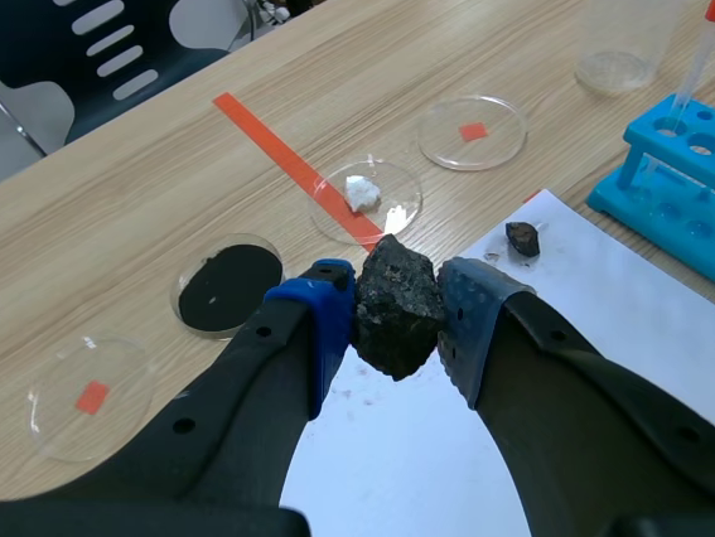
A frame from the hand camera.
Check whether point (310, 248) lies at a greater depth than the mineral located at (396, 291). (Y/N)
Y
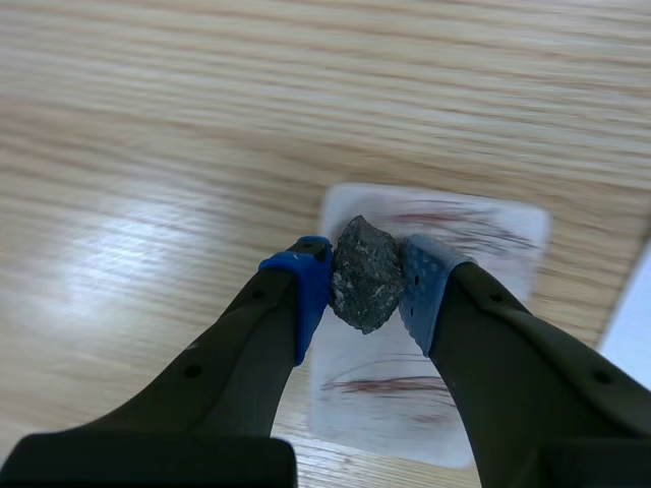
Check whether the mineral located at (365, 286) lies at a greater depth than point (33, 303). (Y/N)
N
